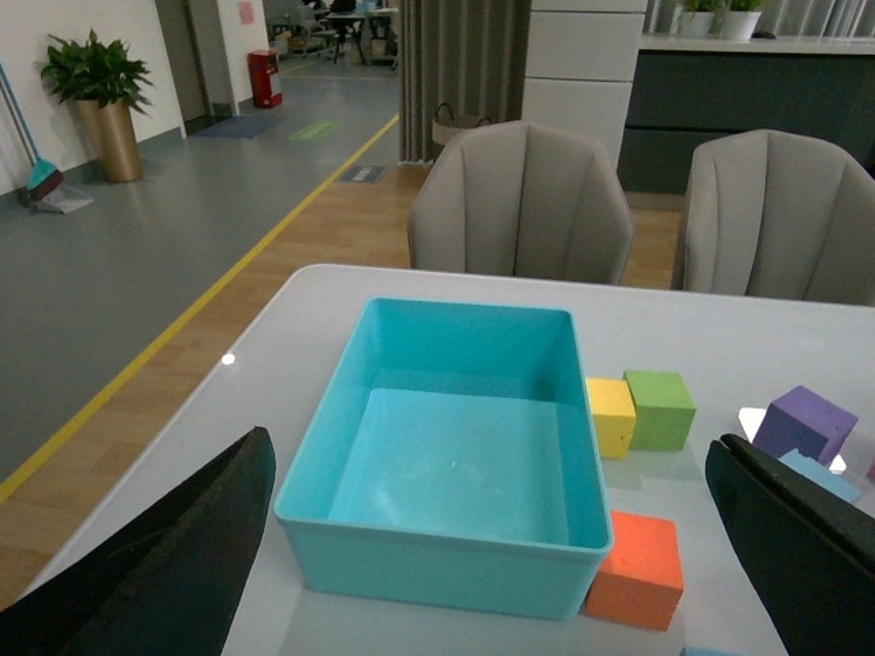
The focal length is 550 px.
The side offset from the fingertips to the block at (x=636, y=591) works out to 138 mm right.
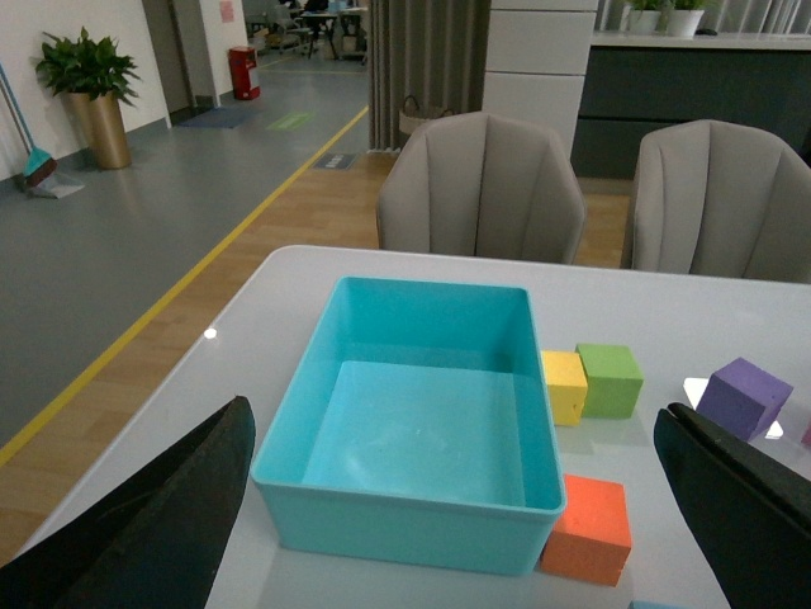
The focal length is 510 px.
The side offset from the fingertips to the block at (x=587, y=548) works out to 136 mm right.
